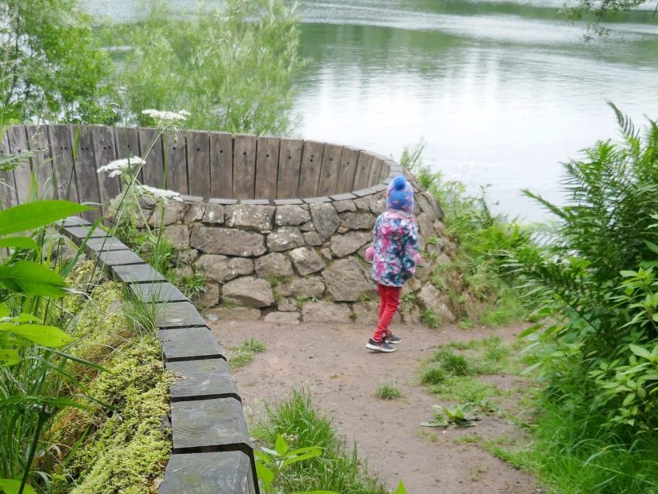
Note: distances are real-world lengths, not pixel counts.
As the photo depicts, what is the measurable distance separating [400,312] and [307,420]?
2.83 m

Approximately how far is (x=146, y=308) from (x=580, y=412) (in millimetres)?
2458

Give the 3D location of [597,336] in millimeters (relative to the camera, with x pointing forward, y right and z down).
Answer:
(3897, 1195, 404)

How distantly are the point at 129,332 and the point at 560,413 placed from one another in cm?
254

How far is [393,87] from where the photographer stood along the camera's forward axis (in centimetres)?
1581

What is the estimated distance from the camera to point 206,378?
1.76 meters

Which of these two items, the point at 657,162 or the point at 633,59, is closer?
the point at 657,162

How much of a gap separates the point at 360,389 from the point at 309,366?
1.53 feet

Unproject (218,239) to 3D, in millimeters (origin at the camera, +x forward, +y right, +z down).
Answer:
(6384, -830, -57)

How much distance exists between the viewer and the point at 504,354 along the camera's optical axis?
561 cm

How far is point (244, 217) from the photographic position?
644 cm

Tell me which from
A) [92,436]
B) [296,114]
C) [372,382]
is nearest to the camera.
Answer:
[92,436]

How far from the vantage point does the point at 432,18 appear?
21.5 meters

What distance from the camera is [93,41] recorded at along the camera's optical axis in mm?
10403

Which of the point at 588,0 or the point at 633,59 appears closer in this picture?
the point at 588,0

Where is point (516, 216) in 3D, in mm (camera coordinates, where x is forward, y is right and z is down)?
(9374, 2008, -325)

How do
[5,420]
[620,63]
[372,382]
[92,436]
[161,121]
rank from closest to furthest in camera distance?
[5,420] < [92,436] < [161,121] < [372,382] < [620,63]

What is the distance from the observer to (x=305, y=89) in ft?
49.1

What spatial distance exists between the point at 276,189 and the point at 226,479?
6.61m

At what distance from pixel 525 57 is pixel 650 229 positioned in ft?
49.0

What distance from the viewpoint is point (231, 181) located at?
7.78 meters

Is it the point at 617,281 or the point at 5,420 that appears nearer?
the point at 5,420

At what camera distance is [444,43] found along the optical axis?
18.8m
